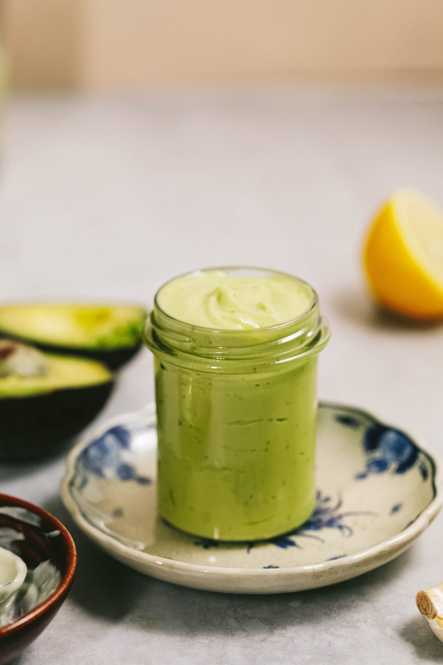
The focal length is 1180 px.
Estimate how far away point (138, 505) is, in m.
0.486
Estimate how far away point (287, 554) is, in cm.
44.8
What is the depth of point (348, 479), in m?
0.500
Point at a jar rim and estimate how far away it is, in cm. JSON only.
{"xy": [240, 330], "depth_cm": 43.2}
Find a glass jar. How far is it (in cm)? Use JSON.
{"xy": [236, 421], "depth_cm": 44.3}
